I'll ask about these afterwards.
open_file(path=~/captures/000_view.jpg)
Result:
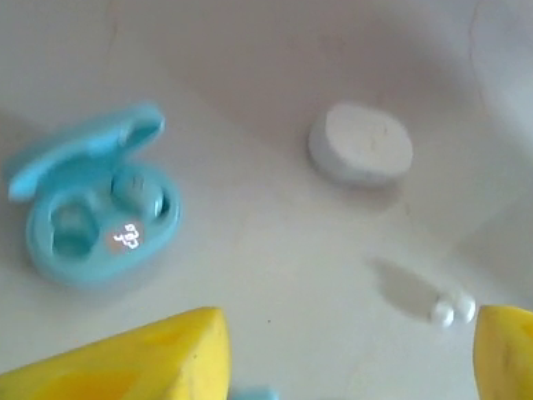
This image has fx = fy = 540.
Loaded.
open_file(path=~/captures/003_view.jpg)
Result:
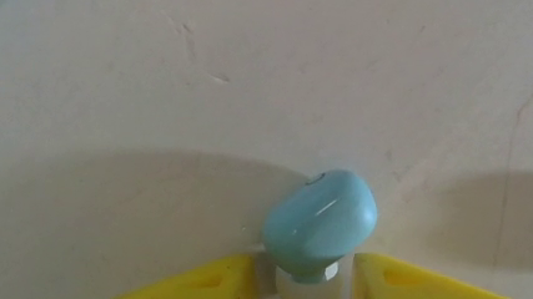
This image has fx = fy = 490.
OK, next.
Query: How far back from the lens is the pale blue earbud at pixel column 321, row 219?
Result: In camera coordinates, the pale blue earbud at pixel column 321, row 219 has a depth of 86 mm.
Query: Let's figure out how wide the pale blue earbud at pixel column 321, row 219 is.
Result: The pale blue earbud at pixel column 321, row 219 measures 16 mm across.
